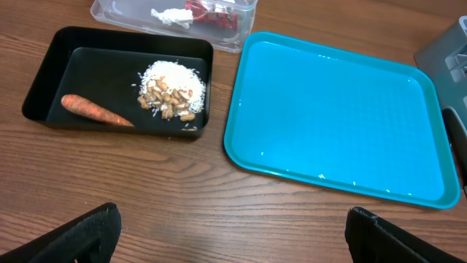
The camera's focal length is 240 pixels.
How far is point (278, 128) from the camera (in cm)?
42.3
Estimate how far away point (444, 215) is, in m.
0.40
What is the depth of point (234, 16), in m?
0.42
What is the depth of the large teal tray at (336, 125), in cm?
45.0
